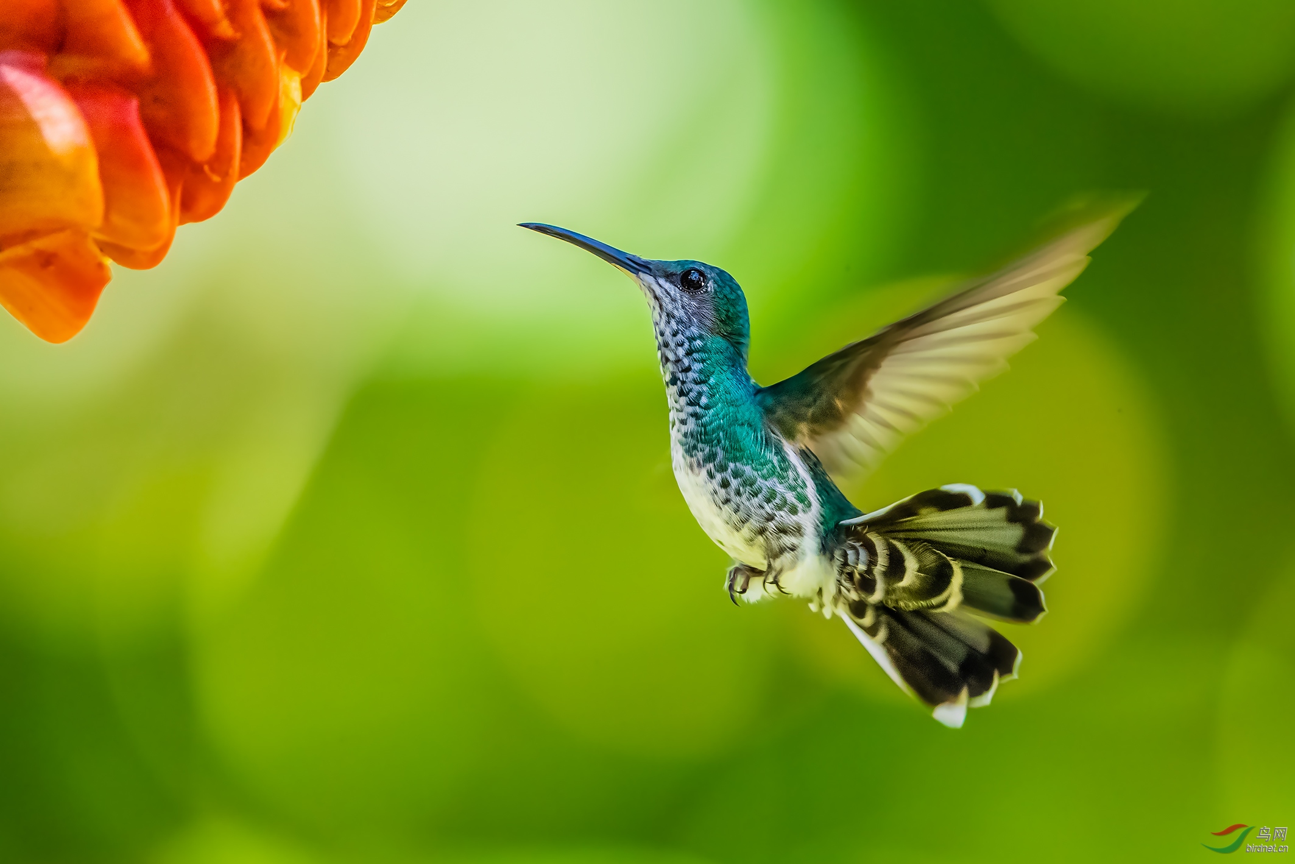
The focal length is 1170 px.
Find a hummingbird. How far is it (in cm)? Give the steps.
Location: (837, 440)
Edges: (541, 223), (1018, 663)
Span in the image = sqrt((1018 - 541)**2 + (663 - 223)**2) = 649 px
True span ~ 10.0 cm
Depth = focal length * true span / span in the image = 1170 * 10.0 / 649 = 18.0 cm
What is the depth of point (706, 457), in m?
0.177
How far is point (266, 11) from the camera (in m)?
0.142
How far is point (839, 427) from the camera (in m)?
0.193
